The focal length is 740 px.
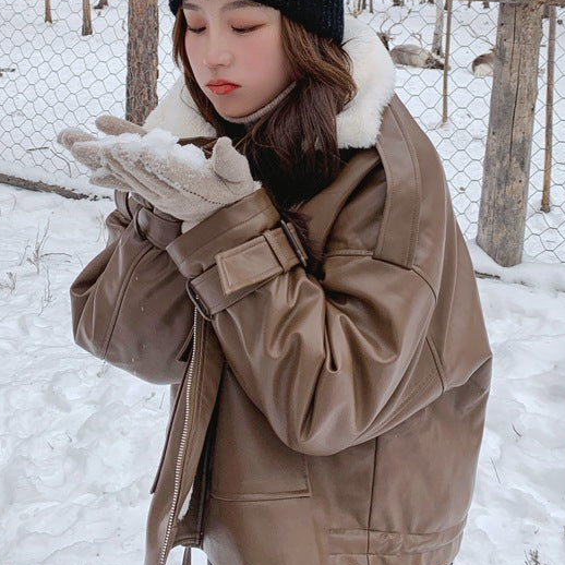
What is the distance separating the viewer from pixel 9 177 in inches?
219

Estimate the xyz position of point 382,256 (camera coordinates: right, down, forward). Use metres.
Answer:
(0.12, -0.03, 0.88)

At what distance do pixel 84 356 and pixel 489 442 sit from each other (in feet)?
5.81

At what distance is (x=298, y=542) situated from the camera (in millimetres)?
987

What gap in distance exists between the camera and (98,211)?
510 cm

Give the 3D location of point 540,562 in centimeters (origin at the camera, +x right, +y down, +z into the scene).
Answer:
(74, 79, 218)

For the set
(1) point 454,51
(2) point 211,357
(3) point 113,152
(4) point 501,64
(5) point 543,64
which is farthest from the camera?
(1) point 454,51

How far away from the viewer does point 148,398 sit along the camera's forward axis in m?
3.05

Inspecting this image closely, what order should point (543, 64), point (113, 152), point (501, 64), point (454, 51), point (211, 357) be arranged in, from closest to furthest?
point (113, 152), point (211, 357), point (501, 64), point (543, 64), point (454, 51)

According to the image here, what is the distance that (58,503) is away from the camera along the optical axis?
2451 mm

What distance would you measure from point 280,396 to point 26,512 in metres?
1.84

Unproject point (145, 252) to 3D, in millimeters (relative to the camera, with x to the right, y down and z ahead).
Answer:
(-188, -42, 1018)

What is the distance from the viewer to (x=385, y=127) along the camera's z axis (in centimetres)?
95

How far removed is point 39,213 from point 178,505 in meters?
4.48

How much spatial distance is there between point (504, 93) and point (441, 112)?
5.49 meters

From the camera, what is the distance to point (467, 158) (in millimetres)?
7259

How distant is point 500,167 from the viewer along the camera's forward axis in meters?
4.03

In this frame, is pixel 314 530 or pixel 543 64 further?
pixel 543 64

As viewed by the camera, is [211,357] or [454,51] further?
[454,51]

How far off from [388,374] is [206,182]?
0.31 metres

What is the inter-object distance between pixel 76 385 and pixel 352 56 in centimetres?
243

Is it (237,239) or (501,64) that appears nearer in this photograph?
(237,239)

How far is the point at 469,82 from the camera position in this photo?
1159 centimetres
